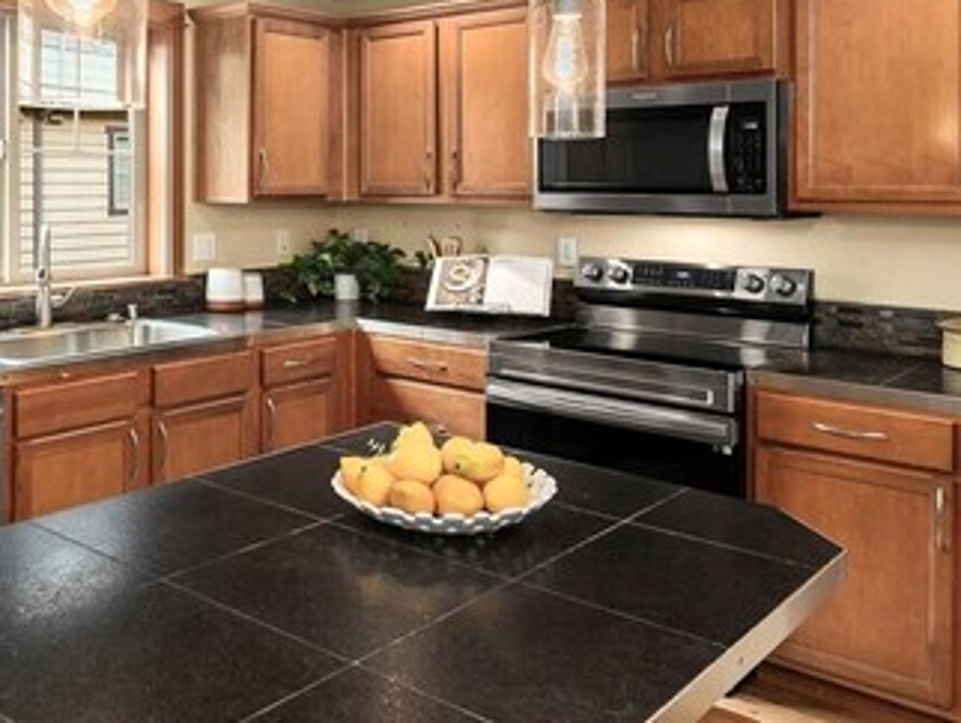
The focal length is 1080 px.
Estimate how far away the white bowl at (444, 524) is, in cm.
168.5
